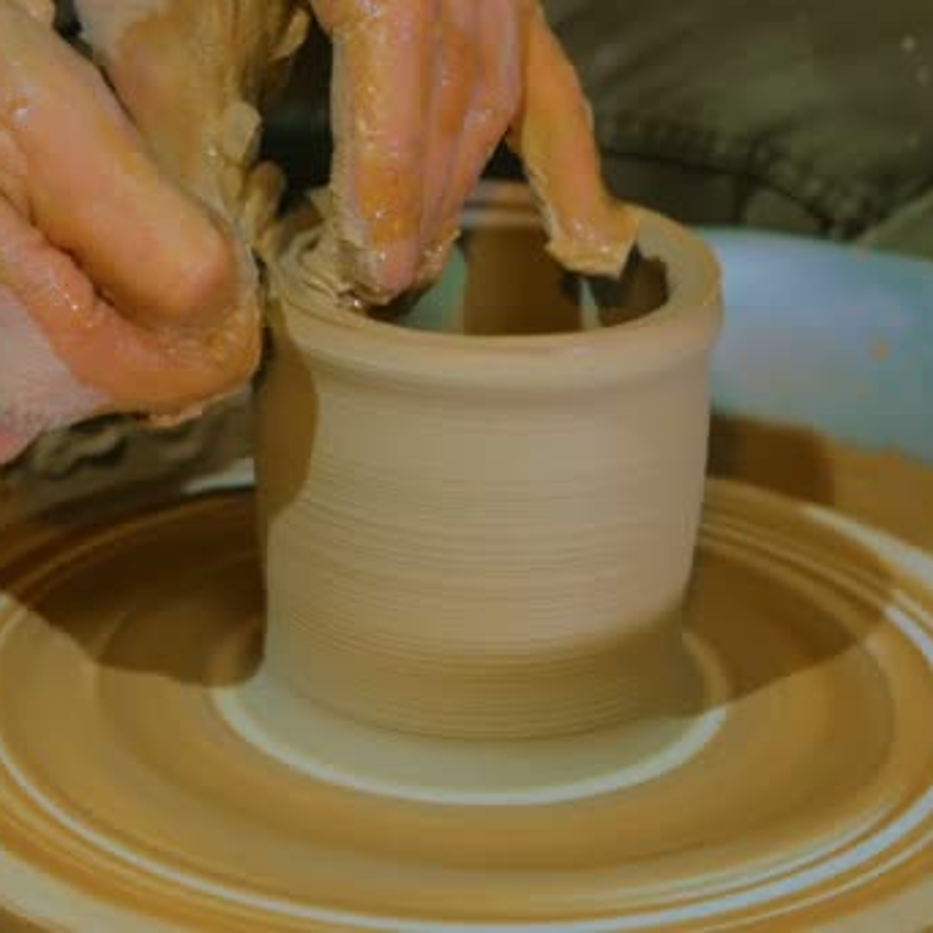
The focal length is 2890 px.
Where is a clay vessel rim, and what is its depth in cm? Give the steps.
Position in the image: (516, 353)
Opposite edges: (282, 331), (718, 309)
Apparent size = sqrt((718 - 282)**2 + (331 - 309)**2) = 437 px
True size ~ 10.2 cm
Depth = focal length * true size / apparent size = 2890 * 10.2 / 437 = 67.5 cm
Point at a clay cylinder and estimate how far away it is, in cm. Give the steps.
Position in the image: (486, 484)
Opposite edges: (388, 724), (639, 216)
Apparent size = sqrt((639 - 388)**2 + (724 - 216)**2) = 567 px
True size ~ 13.6 cm
Depth = focal length * true size / apparent size = 2890 * 13.6 / 567 = 69.3 cm
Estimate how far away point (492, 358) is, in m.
0.662
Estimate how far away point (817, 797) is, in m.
0.699
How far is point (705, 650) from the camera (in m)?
0.768
